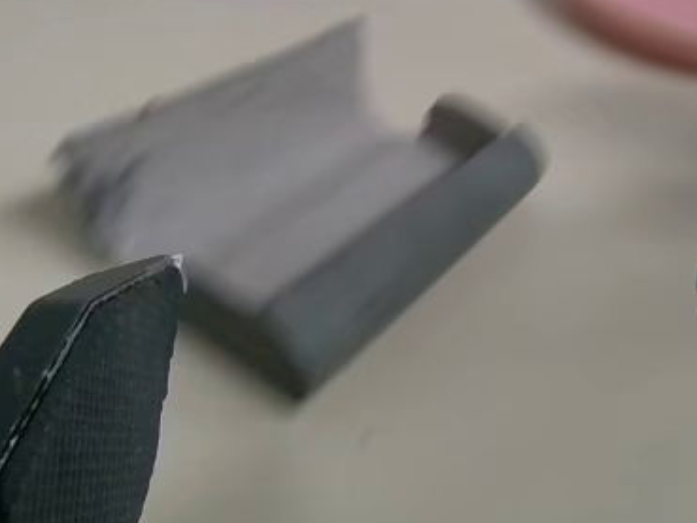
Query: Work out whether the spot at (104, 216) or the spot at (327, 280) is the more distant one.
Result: The spot at (104, 216) is the farther one.
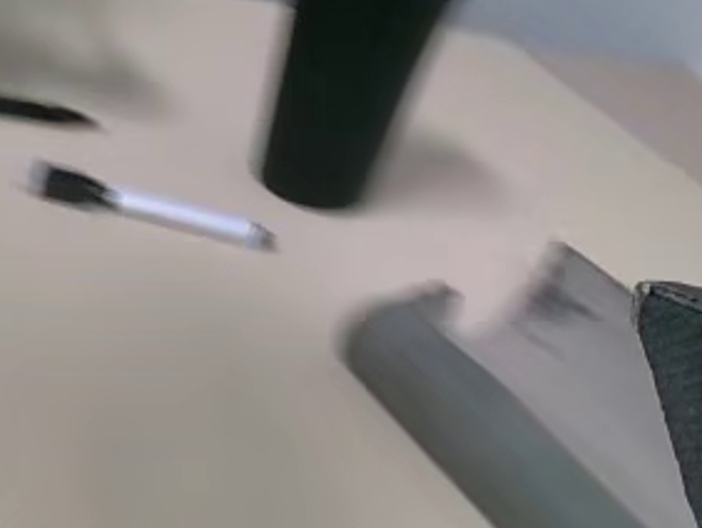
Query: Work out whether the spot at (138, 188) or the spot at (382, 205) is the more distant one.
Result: The spot at (382, 205) is the farther one.
